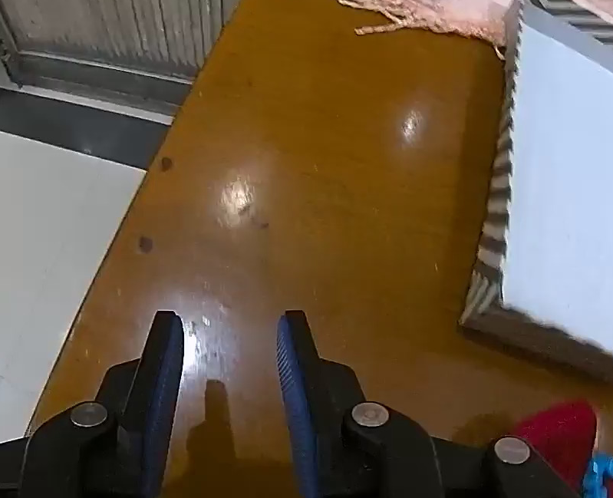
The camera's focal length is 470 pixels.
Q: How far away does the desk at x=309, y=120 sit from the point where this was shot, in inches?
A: ~9.1 in.
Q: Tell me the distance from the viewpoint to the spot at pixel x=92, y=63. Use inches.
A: ~40.8 in.
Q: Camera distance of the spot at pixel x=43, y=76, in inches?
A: ~43.6 in.
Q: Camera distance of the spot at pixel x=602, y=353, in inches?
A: ~6.5 in.
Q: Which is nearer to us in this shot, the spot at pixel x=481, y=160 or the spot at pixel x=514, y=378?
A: The spot at pixel x=514, y=378.
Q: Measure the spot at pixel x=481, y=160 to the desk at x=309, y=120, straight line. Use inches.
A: ~3.7 in.
